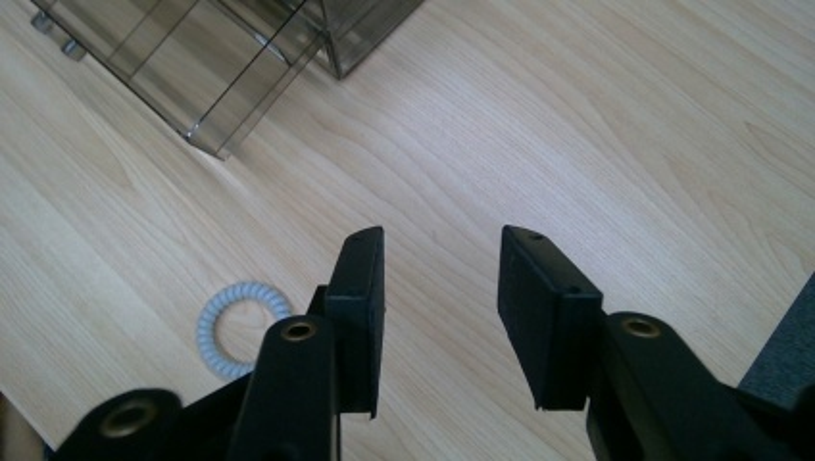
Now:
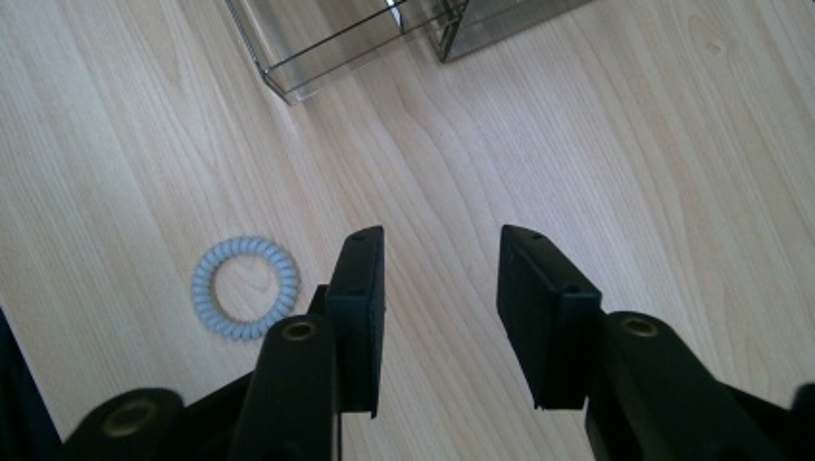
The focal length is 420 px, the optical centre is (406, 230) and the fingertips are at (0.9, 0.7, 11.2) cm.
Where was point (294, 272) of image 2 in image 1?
[283, 298]
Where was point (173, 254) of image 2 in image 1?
[175, 328]
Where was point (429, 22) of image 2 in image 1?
[309, 48]
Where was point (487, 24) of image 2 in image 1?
[360, 32]
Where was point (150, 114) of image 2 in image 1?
[116, 220]
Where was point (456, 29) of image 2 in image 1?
[332, 45]
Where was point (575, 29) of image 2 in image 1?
[439, 10]
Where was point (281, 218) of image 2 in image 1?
[255, 259]
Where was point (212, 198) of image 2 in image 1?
[191, 267]
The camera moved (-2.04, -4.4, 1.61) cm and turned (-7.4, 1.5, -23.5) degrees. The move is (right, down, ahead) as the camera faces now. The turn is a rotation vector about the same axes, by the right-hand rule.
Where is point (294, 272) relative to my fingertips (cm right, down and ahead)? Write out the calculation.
Same point in image 1: (283, 298)
Lens distortion: small
Corrected for the turn = (283, 298) rotated by (7.4, -1.5, 23.5) degrees = (266, 188)
Disparity in y = 188 - 272 = -84 px
Pixels from centre = 188 - 230 = -42 px
Depth = (focal length × move down - pixels from centre × move ahead) / disparity = (420 × (-4.4) - (-42) × 1.61) / (-84) = (-1848 - (-67.62)) / (-84) = -1780.38 / (-84) = 21.2 cm
Right of the camera = (x - centre x) × depth / focal length = (294 - 406) × 21.2 / 420 = -5.7 cm
Down from the camera = (y - centre y) × depth / focal length = (272 - 230) × 21.2 / 420 = 2.1 cm
From the fingertips = (right, down, depth) - fingertips = (-5.7, 2.1, 21.2) - (0.9, 0.7, 11.2) = (-6.6, 1.4, 10.0) cm
Between the fingers? no
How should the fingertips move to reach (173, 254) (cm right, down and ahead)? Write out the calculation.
Same point in image 1: (175, 328)
Lens distortion: small
Corrected for the turn = (175, 328) rotated by (7.4, -1.5, 23.5) degrees = (153, 172)
Disparity in y = 172 - 254 = -82 px
Pixels from centre = 172 - 230 = -58 px
Depth = (focal length × move down - pixels from centre × move ahead) / disparity = (420 × (-4.4) - (-58) × 1.61) / (-82) = (-1848 - (-93.38)) / (-82) = -1754.62 / (-82) = 21.4 cm
Right of the camera = (x - centre x) × depth / focal length = (173 - 406) × 21.4 / 420 = -11.9 cm
Down from the camera = (y - centre y) × depth / focal length = (254 - 230) × 21.4 / 420 = 1.2 cm
From the fingertips = (right, down, depth) - fingertips = (-11.9, 1.2, 21.4) - (0.9, 0.7, 11.2) = (-12.8, 0.5, 10.2) cm
Between the fingers? no
